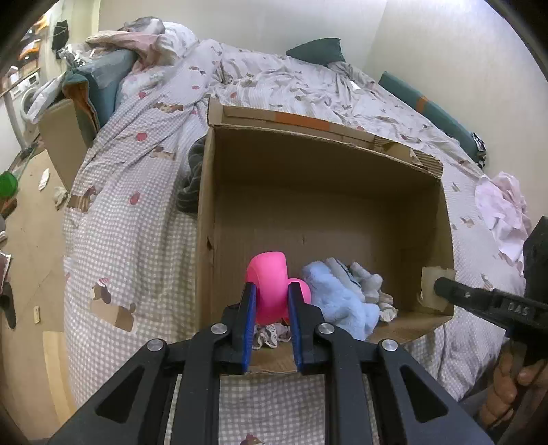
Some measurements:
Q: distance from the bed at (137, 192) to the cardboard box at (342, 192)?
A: 30.1 cm.
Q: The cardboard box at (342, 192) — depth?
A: 27.1 cm.
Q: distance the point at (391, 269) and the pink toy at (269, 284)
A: 23.8 cm.
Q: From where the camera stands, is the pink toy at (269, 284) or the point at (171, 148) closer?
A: The pink toy at (269, 284).
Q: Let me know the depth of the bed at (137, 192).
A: 27.0 cm.
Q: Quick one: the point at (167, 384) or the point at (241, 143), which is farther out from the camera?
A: The point at (241, 143).
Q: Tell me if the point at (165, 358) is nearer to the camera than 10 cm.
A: Yes.
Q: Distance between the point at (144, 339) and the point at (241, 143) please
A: 21.5 cm.
